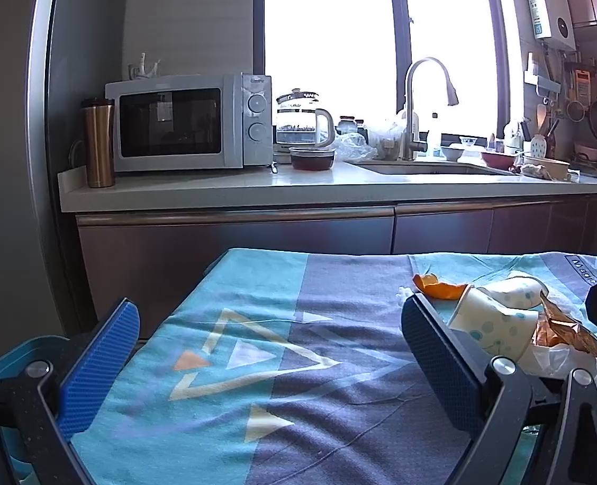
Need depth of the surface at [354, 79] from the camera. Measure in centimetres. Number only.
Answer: 128.2
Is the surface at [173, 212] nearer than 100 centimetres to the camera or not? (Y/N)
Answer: Y
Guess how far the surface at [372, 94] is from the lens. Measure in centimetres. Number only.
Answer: 131.9
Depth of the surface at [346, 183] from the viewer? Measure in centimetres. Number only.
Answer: 69.8
